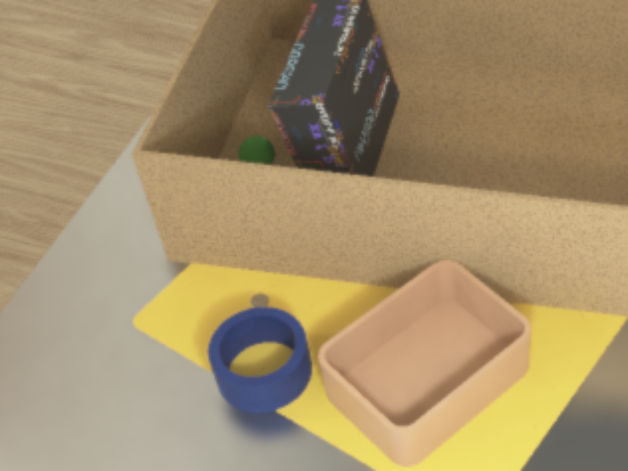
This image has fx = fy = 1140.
* **line length the bin at pixel (426, 362) to point (561, 108):** 0.42 metres
* **front-most of the bin at pixel (426, 362), point (485, 12):** the bin at pixel (426, 362)
* **point (366, 233) depth (from camera):** 1.21 metres
* **lens-to-point (611, 38) distance:** 1.41 metres
* **point (607, 130) depth (from camera):** 1.39 metres
* **more distant: point (561, 108) or point (352, 372):** point (561, 108)
* **viewer distance to point (223, 326):** 1.20 metres
* **3D distance between point (485, 12) and point (607, 130):** 0.22 metres
